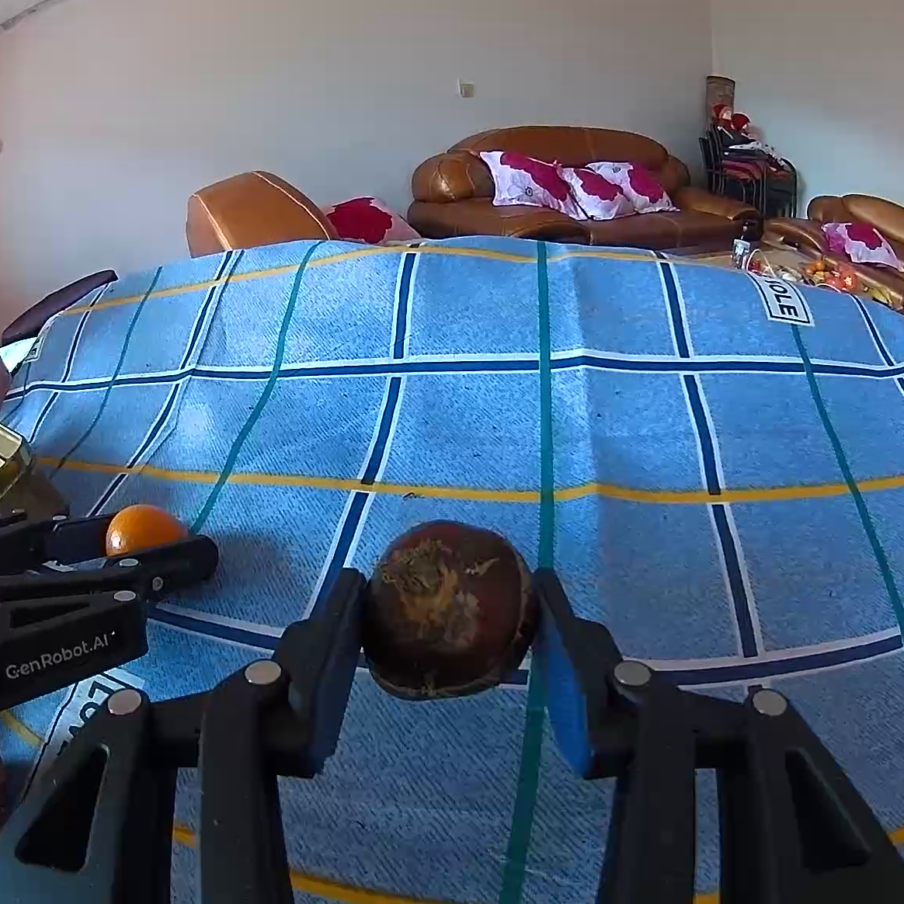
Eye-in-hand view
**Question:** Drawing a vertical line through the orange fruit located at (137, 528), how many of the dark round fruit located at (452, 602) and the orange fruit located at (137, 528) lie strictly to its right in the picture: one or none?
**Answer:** One.

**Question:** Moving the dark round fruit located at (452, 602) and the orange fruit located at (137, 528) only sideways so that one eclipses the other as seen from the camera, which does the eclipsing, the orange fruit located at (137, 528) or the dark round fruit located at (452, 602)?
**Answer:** The dark round fruit.

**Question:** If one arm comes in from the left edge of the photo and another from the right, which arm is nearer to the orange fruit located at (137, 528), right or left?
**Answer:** Left.

